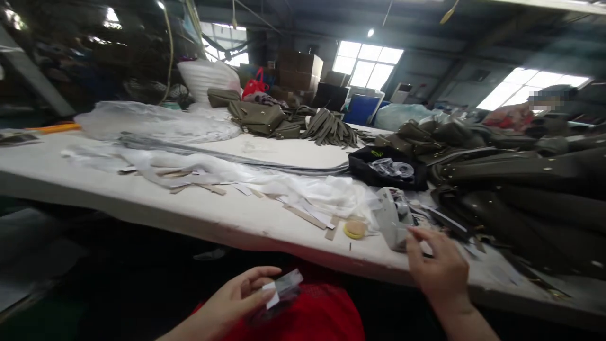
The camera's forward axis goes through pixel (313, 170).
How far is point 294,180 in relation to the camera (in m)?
0.531

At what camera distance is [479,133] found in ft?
2.761

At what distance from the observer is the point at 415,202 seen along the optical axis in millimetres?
584

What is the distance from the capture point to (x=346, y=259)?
356 mm

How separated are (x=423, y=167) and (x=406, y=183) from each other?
22.9cm

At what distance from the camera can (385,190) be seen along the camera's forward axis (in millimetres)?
484

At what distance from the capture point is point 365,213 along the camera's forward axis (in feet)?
1.501

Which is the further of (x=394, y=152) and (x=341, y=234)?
(x=394, y=152)

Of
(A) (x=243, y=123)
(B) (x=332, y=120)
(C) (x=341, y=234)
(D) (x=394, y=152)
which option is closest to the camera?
(C) (x=341, y=234)

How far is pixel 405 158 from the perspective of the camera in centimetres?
79.4

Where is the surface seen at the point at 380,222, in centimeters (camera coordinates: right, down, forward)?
(19.8, 20.4, 43.7)

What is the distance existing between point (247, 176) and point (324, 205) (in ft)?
1.008

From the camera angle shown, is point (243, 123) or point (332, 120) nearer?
point (243, 123)

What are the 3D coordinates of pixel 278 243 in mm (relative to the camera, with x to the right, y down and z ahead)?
(-92, 251, 386)

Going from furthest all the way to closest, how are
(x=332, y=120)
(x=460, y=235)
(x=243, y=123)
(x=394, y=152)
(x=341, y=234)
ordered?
(x=332, y=120) → (x=243, y=123) → (x=394, y=152) → (x=460, y=235) → (x=341, y=234)

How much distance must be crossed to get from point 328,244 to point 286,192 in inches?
8.87

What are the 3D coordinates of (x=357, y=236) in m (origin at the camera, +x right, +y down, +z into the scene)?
(0.118, 0.232, 0.396)

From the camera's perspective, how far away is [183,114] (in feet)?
2.414

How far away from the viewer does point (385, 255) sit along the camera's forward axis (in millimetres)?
371

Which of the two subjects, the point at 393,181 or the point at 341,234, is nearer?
the point at 341,234

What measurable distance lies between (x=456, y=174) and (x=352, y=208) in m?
0.470

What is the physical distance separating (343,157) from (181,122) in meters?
0.846

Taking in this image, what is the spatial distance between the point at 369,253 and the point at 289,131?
2.768 ft
